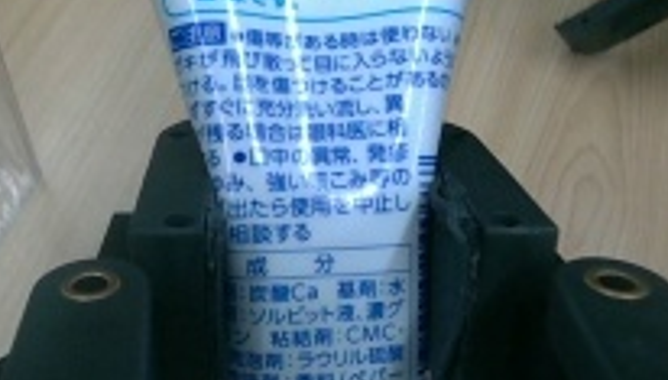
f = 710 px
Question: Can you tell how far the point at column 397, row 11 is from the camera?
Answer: Roughly 8.9 cm.

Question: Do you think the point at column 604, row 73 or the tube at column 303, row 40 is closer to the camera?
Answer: That would be the tube at column 303, row 40.

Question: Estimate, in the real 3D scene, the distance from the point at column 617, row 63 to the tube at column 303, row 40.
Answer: Looks like 24.5 cm.

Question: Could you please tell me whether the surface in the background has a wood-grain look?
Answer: Yes, it does.

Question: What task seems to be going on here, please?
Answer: The gripper seems to be grasping or holding a tube with printed text.

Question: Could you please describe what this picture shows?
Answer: A white tube with blue Japanese text is positioned between two black gripper jaws above a light wood-grain surface.

